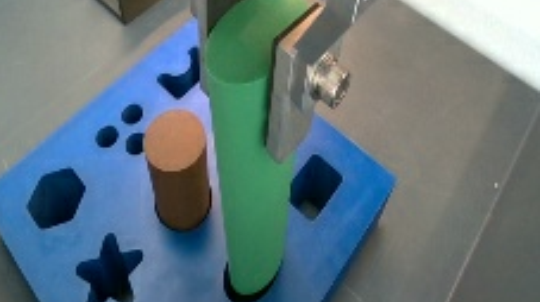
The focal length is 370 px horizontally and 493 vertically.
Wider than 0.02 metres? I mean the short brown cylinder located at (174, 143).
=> yes
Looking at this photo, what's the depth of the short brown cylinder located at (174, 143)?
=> It's 9.4 inches away.
